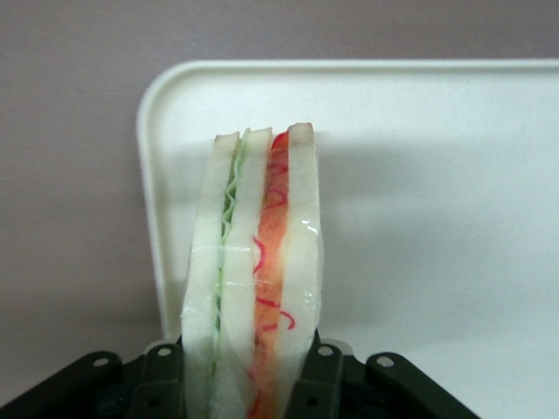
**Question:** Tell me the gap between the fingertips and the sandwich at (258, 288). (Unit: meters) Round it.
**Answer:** Estimated at 0.06 m.

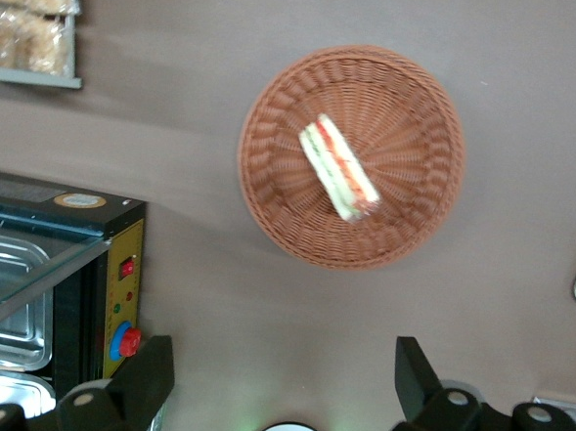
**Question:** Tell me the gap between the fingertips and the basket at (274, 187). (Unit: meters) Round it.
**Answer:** Estimated at 0.40 m.

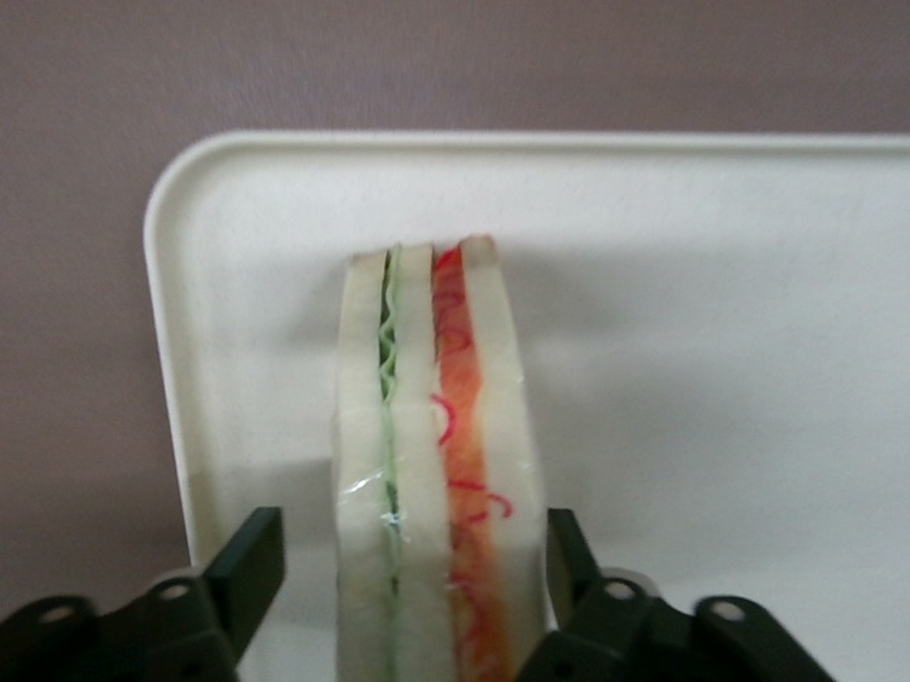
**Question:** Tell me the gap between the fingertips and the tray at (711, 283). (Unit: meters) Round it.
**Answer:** Estimated at 0.13 m.

